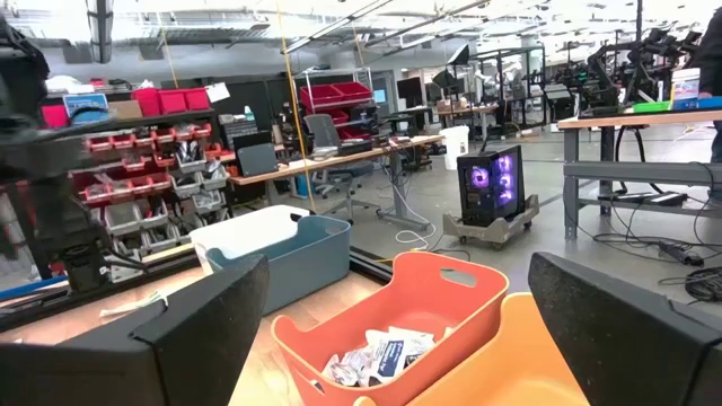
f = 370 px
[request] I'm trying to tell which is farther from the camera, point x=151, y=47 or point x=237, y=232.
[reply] point x=151, y=47
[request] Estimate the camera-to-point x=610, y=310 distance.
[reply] 7.5 centimeters
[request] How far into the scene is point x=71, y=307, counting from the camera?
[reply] 61.1 centimeters
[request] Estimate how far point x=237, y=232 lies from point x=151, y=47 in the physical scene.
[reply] 477.5 centimeters
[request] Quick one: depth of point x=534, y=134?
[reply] 476.6 centimeters
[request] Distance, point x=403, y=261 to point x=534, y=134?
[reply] 496.1 centimeters
